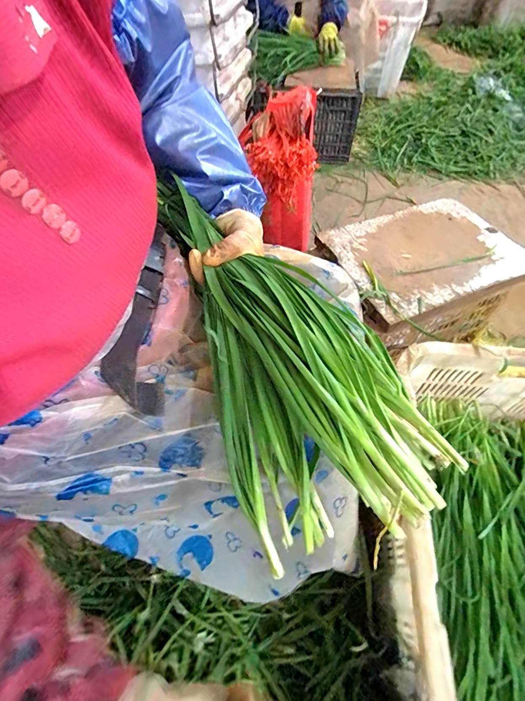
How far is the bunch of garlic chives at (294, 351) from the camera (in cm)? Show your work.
Opposite edges: (159, 175), (330, 530)
True span ≈ 38.8 cm
Span in the image = √((330 - 159)² + (530 - 175)²) = 394 px
Focal length ≈ 320 px
Distance = focal length × true span / span in the image = 320 × 38.8 / 394 = 31.5 cm
